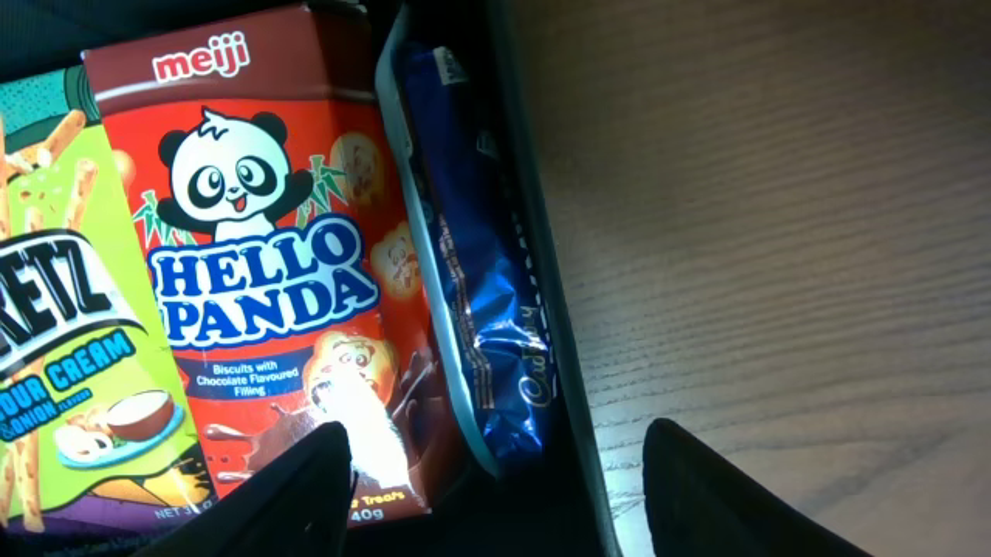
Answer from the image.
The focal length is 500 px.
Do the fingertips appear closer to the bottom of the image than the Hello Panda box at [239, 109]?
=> Yes.
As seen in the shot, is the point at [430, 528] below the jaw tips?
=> Yes.
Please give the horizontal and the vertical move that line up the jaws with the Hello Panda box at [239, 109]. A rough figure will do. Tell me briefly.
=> Approximately 6 cm left and 6 cm up.
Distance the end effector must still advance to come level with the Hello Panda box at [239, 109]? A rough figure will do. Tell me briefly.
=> Roughly 6 cm ahead of the tips.
